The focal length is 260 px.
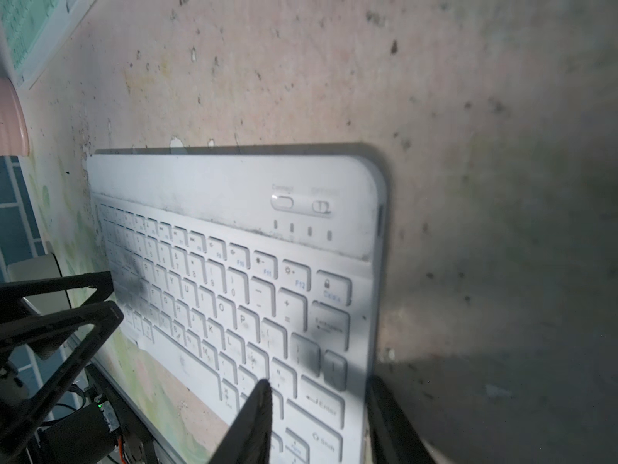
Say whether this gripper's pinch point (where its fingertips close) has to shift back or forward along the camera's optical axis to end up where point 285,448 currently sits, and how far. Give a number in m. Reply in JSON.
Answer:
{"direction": "forward", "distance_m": 0.029}

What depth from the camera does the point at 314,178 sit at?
8.7cm

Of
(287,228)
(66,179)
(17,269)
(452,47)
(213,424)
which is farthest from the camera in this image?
(17,269)

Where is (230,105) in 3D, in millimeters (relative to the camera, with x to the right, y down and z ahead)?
(-32, -48, 109)

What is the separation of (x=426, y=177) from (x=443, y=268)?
24mm

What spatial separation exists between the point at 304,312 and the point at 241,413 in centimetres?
3.7

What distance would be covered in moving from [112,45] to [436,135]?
19.2 cm

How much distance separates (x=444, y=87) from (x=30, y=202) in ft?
2.138

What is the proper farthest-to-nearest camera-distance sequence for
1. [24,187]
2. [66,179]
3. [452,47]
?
[24,187], [66,179], [452,47]

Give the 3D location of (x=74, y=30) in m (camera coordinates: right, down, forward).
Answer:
(-0.161, -0.129, 0.186)

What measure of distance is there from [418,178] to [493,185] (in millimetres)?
17

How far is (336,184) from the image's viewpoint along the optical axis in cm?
8.3

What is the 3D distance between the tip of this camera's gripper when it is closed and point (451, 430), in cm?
4.5

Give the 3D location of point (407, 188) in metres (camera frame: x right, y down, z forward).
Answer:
(0.028, -0.011, 0.074)

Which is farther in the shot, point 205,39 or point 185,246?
point 185,246

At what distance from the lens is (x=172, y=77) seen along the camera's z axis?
0.129 metres

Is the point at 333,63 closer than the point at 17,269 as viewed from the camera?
Yes

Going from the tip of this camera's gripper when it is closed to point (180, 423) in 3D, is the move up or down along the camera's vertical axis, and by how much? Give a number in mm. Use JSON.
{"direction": "down", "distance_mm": 100}

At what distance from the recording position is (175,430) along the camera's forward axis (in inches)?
9.07

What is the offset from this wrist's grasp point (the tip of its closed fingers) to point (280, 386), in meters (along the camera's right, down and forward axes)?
(-0.014, 0.012, 0.022)

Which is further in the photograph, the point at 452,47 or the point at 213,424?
the point at 213,424

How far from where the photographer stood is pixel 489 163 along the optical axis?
0.203 ft

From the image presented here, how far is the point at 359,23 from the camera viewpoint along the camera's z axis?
7.3 cm

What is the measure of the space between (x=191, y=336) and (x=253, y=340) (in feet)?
0.206

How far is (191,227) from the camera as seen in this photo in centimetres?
13.8

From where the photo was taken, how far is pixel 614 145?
0.164ft

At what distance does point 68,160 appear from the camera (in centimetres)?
25.6
